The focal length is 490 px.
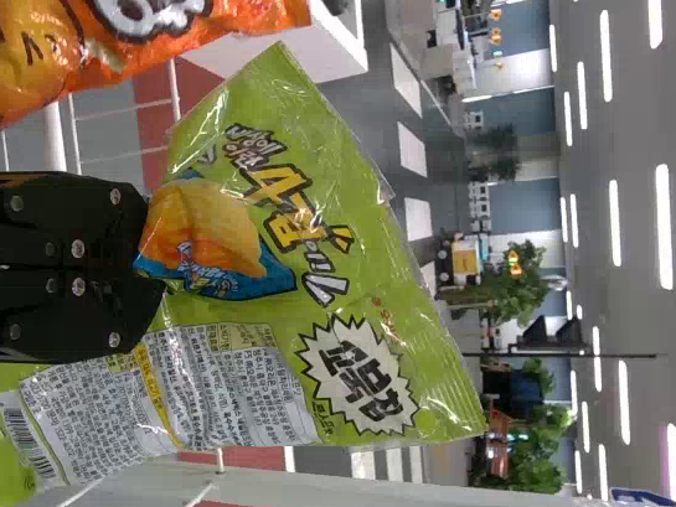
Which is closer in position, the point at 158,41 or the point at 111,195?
the point at 111,195

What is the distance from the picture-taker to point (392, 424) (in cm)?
16.9

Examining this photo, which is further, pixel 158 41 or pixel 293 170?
pixel 158 41

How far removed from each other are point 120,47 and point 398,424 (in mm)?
208

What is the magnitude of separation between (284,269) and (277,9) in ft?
0.561

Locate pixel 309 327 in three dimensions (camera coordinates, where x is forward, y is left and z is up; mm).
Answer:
(164, 10, -25)

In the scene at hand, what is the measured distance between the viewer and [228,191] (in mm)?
160

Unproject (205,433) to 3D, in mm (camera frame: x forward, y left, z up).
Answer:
(181, 50, -68)

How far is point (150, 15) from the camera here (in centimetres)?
22.4

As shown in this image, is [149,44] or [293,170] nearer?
[293,170]

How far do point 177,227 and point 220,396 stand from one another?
0.213 ft

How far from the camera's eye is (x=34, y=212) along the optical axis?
11.6cm

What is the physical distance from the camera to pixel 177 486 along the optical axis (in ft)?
0.920

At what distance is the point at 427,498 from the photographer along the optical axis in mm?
238

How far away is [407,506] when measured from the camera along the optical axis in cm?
24.2

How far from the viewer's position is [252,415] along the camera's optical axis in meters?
0.178

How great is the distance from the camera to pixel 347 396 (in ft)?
0.553

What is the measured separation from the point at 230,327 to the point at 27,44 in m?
0.153

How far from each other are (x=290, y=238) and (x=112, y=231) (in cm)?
5.4

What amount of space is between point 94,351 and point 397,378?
95 mm

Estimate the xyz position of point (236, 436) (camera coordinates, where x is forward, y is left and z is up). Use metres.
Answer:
(0.181, 0.038, -0.069)
